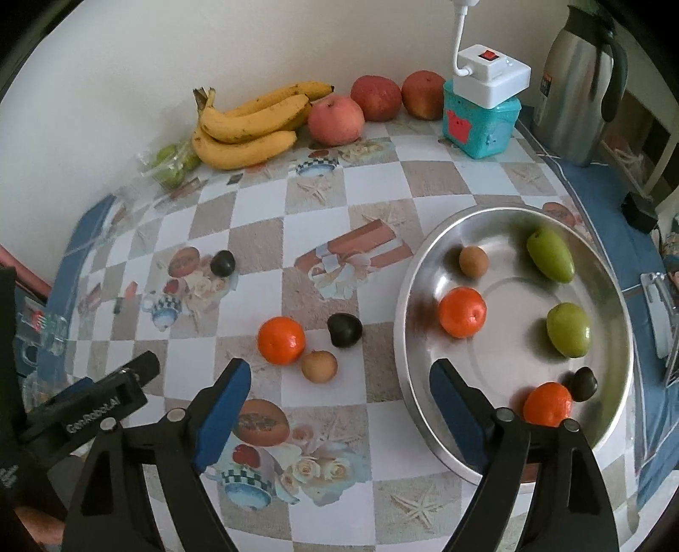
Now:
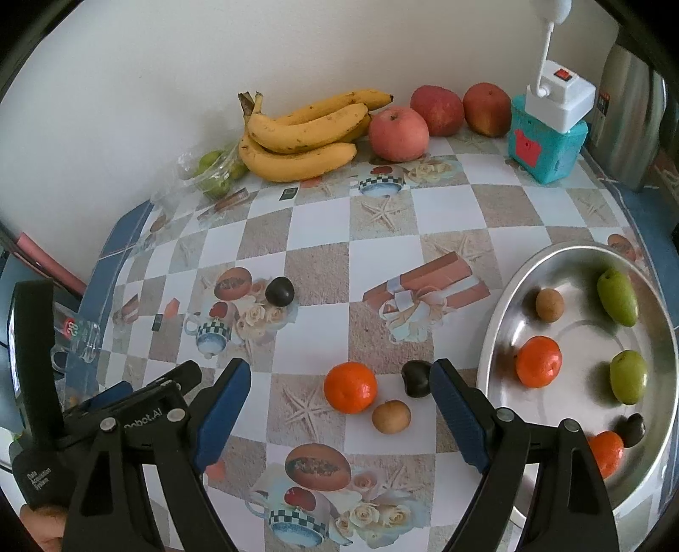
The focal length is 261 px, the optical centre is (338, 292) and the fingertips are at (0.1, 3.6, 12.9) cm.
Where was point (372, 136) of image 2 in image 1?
[310, 123]
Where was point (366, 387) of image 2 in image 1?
[293, 337]
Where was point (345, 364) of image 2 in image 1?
[274, 319]
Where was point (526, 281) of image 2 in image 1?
[445, 238]
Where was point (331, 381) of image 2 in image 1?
[262, 334]
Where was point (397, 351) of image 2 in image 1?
[325, 308]
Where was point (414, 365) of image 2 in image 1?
[338, 317]
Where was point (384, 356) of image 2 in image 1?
[314, 313]
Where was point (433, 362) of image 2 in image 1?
[358, 317]
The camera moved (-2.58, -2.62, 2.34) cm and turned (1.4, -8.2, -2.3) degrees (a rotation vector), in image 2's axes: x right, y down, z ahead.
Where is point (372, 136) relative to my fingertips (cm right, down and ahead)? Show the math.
Same point in image 1: (310, 123)
Lens distortion: too large to triangulate
Depth ≈ 26.0 cm
Right of the camera ≈ 4.0 cm
Down from the camera ≈ -18.0 cm
Offset = (right, down, depth) − fingertips = (4.0, -18.0, 26.0) − (0.1, 3.6, 12.9) = (3.9, -21.6, 13.1) cm
Would closing now pinch that exact spot? no
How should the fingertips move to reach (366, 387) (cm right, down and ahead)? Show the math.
Same point in image 1: (293, 337)
Lens distortion: too large to triangulate
Depth ≈ 16.2 cm
Right of the camera ≈ 1.9 cm
Down from the camera ≈ 6.2 cm
Offset = (right, down, depth) − fingertips = (1.9, 6.2, 16.2) − (0.1, 3.6, 12.9) = (1.8, 2.6, 3.3) cm
Would closing now pinch that exact spot? no
